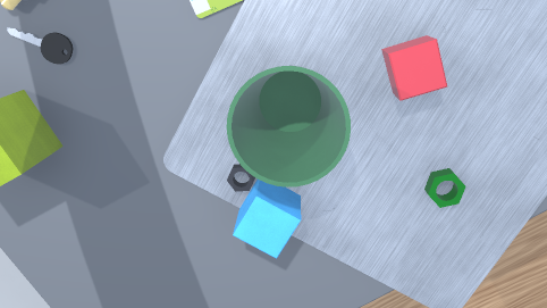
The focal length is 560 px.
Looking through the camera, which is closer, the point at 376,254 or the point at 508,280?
the point at 376,254

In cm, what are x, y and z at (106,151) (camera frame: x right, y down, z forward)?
(-13.0, -0.2, 44.6)

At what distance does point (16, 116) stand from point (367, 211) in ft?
0.887

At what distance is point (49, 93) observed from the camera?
435 mm

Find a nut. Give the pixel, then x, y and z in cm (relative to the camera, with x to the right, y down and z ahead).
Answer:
(236, 184), at (-2.9, 2.4, 44.0)

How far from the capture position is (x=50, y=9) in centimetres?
41.8

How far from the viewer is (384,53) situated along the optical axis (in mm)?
406

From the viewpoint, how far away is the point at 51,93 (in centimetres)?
43.5

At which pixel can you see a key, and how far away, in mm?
[48, 44], 422 mm

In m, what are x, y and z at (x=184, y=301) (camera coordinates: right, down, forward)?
(-0.076, 0.126, 0.481)

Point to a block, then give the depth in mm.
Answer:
(268,217), 398 mm

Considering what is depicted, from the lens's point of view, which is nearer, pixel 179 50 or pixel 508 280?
pixel 179 50

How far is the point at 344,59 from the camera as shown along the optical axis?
1.369ft

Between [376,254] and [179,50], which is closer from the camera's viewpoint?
[179,50]

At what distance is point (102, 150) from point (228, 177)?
0.101 m

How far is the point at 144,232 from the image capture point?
0.464m

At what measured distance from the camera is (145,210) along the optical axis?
1.506 ft

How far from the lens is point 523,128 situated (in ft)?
1.398

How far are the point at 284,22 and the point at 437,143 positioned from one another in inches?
5.87

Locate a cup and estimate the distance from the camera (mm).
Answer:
(288,126), 429 mm

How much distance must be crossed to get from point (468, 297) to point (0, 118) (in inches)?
15.17
